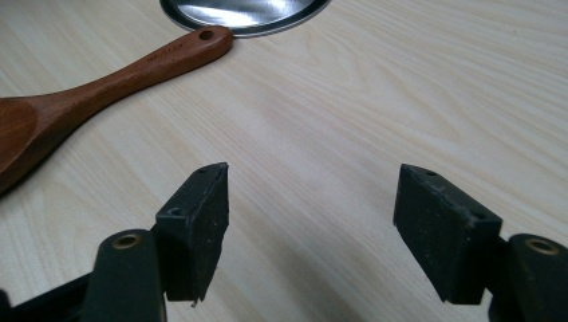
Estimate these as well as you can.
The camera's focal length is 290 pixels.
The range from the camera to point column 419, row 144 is 16 centimetres.
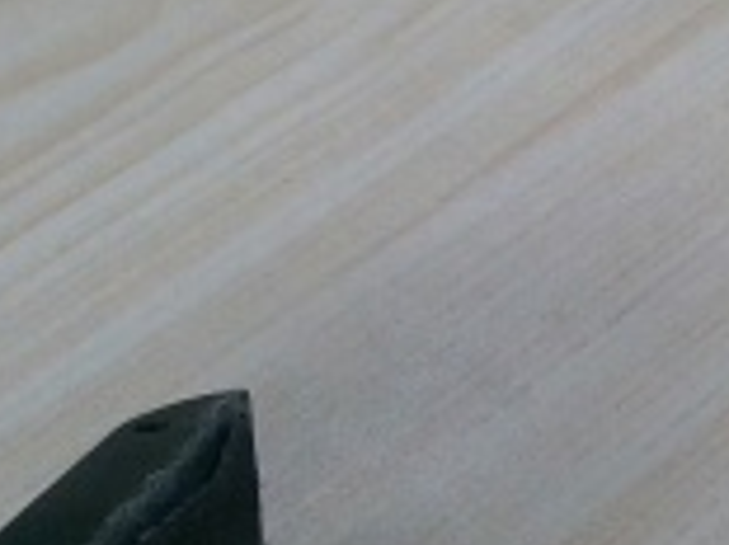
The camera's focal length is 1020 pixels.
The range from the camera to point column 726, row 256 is 13 centimetres.
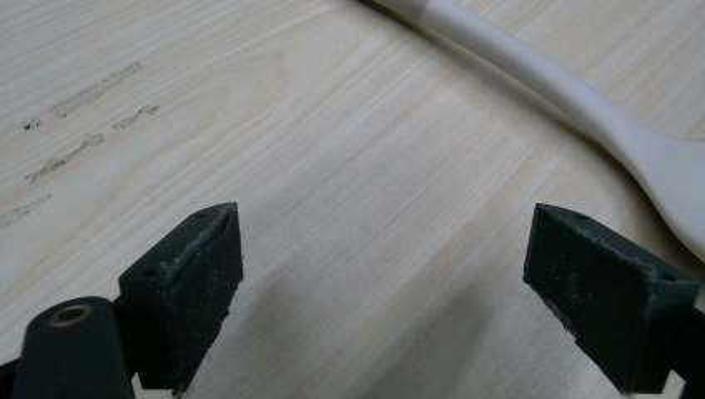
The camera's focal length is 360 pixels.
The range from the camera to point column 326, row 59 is 16 centimetres.
